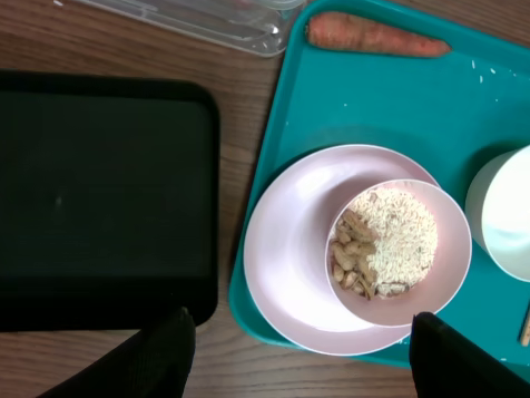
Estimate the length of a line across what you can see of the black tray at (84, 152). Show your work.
Actual size ≈ 19.9 cm
Edges: (82, 76), (82, 328)
Size in the image = 328 − 76 = 252 px
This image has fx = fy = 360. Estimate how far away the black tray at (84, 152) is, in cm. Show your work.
Distance from the camera = focal length × actual size ÷ size in the image = 360 × 19.9 ÷ 252 = 28.4 cm
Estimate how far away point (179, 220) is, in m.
0.305
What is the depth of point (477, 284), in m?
0.349
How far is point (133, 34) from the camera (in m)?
0.281
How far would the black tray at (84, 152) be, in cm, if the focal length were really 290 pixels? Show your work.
Distance from the camera = focal length × actual size ÷ size in the image = 290 × 19.9 ÷ 252 = 22.9 cm
